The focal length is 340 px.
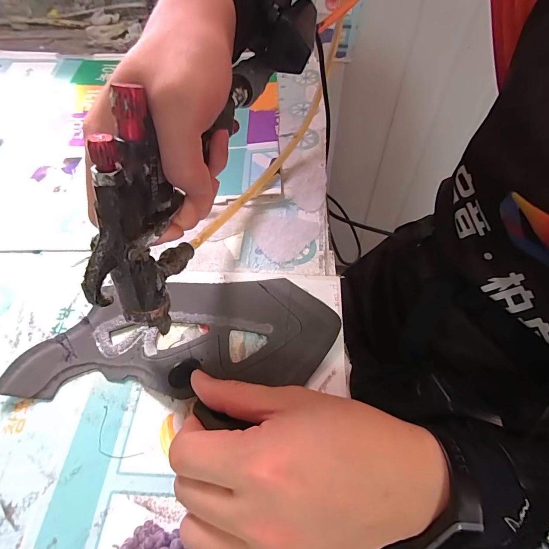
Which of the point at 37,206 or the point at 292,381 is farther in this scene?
the point at 37,206

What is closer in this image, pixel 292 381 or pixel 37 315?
pixel 292 381

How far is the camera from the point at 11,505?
0.201 meters

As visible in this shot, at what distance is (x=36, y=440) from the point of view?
0.725ft

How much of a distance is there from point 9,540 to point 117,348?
11.9 centimetres

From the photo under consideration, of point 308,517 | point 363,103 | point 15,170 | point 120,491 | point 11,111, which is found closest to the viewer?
point 308,517

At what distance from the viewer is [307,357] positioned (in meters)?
0.241

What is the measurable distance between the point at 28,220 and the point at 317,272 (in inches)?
11.21

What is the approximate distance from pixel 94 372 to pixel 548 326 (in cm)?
37.3

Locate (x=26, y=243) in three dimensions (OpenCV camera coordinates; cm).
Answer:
(-22.8, -2.8, 31.8)

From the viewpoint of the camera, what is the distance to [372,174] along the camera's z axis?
2.979 ft

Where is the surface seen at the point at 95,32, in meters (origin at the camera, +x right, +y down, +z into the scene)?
(-0.300, -0.408, 0.590)

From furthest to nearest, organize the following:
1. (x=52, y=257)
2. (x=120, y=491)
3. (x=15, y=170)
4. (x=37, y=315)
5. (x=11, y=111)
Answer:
(x=11, y=111) → (x=15, y=170) → (x=52, y=257) → (x=37, y=315) → (x=120, y=491)

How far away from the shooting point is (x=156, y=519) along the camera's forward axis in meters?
0.194

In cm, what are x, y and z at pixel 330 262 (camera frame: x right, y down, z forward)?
(4.9, -1.1, 30.0)

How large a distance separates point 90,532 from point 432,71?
887mm

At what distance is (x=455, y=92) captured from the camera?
2.449ft

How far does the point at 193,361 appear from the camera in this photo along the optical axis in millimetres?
243

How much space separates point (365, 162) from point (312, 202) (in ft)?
2.044

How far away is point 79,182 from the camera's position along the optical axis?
368 millimetres

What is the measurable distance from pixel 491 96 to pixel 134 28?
717 millimetres

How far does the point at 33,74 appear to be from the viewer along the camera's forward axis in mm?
518
